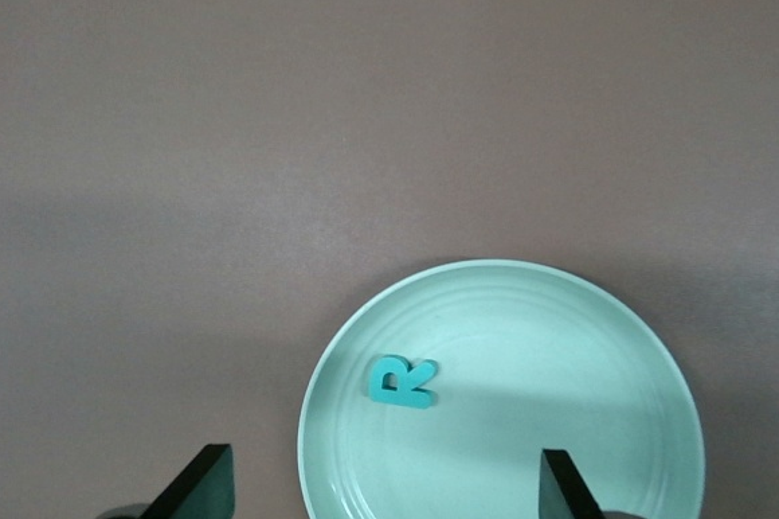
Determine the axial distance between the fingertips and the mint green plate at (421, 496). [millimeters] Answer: Estimated 114 mm.
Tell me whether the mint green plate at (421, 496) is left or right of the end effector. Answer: Hmm, right.
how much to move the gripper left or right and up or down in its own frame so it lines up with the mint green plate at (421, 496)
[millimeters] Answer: Go 10 mm right and 68 mm down.
